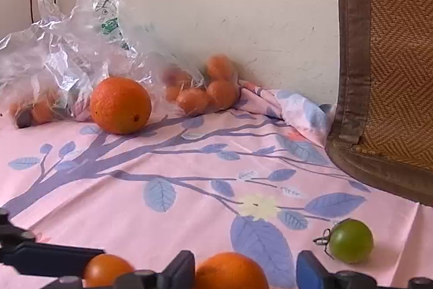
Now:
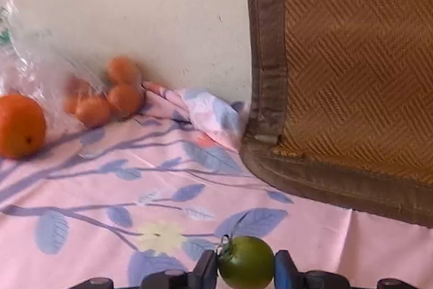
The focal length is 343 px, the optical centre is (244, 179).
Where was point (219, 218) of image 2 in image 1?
[308, 197]
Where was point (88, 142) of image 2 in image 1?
[189, 126]
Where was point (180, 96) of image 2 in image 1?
[273, 95]
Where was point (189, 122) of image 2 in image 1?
[281, 119]
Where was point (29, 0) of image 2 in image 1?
out of view
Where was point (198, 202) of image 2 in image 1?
[291, 183]
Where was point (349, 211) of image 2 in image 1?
[416, 204]
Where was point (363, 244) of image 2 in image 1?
[426, 230]
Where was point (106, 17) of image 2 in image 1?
[207, 19]
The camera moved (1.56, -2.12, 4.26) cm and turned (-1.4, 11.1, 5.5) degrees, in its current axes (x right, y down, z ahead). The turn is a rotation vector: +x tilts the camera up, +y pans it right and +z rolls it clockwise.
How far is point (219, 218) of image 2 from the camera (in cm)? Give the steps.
In image 1: (308, 197)
Lens distortion: small
Without the rotation = (308, 197) rotated by (1.4, -11.1, -5.5) degrees = (242, 185)
Parallax in y = 185 - 218 = -33 px
Pixels from centre = 185 - 179 = 6 px
Depth = (focal length * move down - pixels from centre * move ahead) / parallax = (343 * (-2.12) - 6 * 4.26) / (-33) = (-727.16 - 25.56) / (-33) = -752.72 / (-33) = 22.8 cm
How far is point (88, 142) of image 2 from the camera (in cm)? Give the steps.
In image 1: (189, 126)
Lens distortion: too large to triangulate
Depth ~ 31.1 cm
